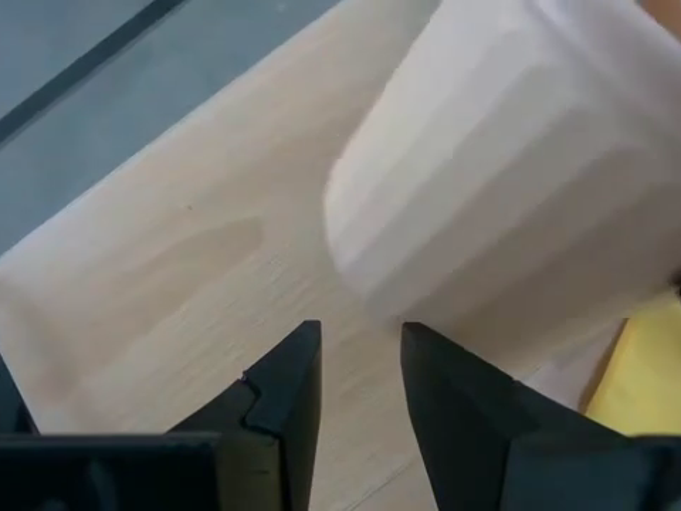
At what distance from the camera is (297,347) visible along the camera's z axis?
8.9cm

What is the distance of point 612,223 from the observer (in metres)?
0.076

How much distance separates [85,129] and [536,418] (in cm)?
154.8

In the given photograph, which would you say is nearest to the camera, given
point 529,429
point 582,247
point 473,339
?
point 529,429

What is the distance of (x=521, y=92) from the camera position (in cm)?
7.5

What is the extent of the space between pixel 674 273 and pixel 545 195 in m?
0.027

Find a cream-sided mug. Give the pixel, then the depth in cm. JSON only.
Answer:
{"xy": [544, 171], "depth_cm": 7.7}

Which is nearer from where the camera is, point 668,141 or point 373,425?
point 668,141

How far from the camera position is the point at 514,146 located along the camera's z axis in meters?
0.079

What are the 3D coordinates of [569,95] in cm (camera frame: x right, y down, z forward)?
(3.4, -2.4, 7.0)

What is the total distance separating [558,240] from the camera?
8.2 centimetres

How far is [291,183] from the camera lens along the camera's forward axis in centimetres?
21.5

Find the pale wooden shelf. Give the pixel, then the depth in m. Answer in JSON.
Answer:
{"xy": [146, 268], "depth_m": 0.213}

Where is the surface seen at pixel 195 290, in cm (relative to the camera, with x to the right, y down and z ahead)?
(-6.7, 1.6, 20.9)

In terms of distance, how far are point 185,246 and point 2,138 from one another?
153.3 centimetres

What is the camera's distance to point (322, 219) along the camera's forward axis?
0.210 metres

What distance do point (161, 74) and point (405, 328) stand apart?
4.852ft

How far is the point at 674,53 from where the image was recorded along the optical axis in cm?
6.3

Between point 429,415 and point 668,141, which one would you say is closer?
point 668,141
